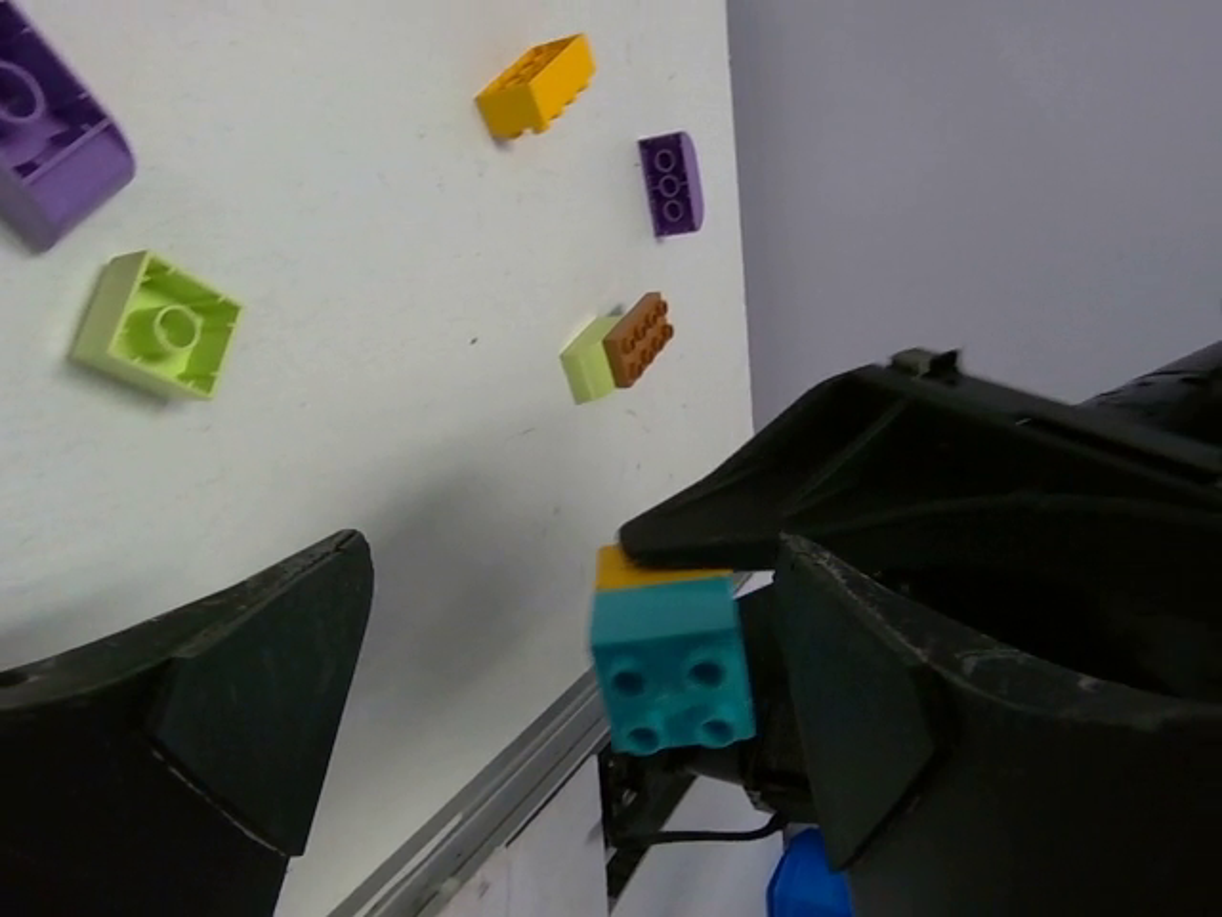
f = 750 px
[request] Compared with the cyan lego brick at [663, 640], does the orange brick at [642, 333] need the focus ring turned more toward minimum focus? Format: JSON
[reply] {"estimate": "no"}
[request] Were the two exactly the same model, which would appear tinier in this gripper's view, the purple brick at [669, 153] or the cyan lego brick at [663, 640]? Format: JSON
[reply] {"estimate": "the purple brick"}
